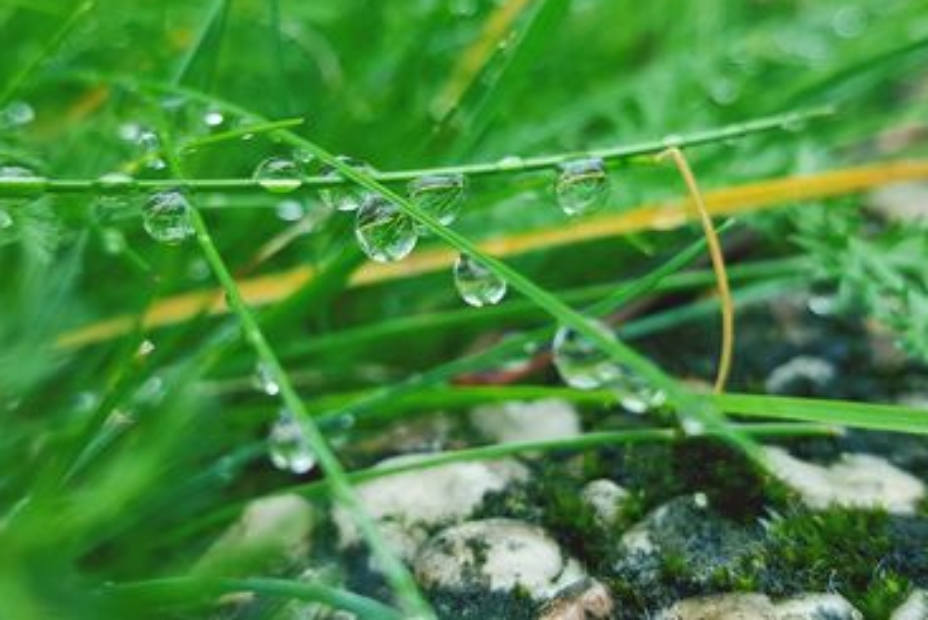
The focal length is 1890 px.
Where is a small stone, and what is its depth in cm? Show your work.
Position in the image: (426, 497)
Endpoints: (335, 522), (524, 466)
Apparent size = √((524 − 335)² + (522 − 466)²) = 197 px
True size ≈ 1.4 cm
Distance = focal length × true size / apparent size = 1890 × 1.4 / 197 = 13.4 cm
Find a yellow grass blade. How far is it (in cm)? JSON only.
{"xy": [544, 236], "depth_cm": 14.9}
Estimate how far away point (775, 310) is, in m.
0.158
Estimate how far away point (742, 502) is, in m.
0.133
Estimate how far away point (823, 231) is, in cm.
14.7
